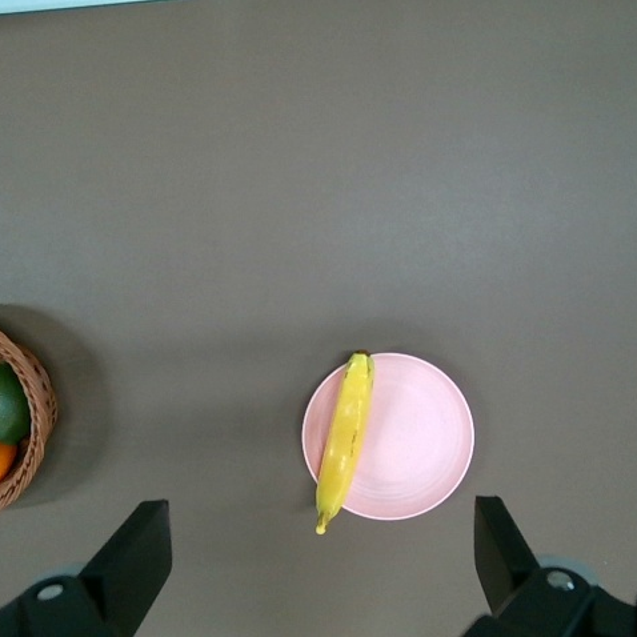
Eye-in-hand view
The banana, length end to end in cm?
20.1 centimetres
